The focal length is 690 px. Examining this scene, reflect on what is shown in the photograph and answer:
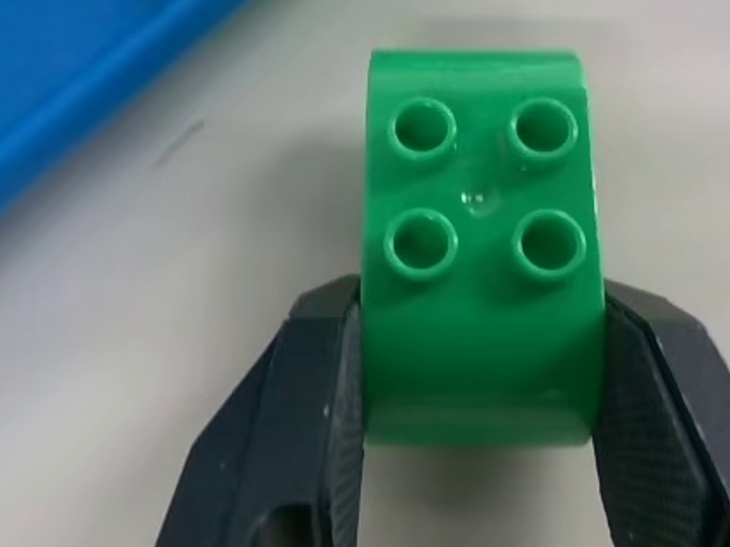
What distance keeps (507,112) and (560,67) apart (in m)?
0.01

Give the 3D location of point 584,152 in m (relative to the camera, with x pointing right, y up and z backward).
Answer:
(0.029, 0.016, -0.090)

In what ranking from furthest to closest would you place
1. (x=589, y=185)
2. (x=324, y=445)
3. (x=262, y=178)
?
(x=262, y=178) → (x=589, y=185) → (x=324, y=445)

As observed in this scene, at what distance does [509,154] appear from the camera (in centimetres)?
9.0

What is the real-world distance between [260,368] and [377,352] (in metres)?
0.02

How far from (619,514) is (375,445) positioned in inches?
1.33

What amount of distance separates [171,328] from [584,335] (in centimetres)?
6.7

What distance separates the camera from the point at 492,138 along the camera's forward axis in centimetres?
9.1

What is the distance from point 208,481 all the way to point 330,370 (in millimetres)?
16

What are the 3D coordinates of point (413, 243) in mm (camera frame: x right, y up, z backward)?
(6, 4, -89)

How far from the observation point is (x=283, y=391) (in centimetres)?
7.2

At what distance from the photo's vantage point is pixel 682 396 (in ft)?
0.21

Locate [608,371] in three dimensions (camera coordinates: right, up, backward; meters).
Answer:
(0.030, -0.012, -0.082)

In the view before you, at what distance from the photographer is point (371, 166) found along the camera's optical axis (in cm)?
9.3

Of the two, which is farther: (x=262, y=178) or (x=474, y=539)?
(x=262, y=178)

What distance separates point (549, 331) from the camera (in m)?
0.08

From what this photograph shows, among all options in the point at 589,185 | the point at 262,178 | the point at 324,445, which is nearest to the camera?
the point at 324,445

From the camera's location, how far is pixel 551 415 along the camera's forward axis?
3.37 inches

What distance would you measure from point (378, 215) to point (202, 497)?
41 mm

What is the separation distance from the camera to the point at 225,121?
0.424 feet

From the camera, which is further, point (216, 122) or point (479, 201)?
point (216, 122)

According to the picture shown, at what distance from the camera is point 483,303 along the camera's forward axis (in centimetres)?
8.5

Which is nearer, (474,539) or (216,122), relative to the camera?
(474,539)
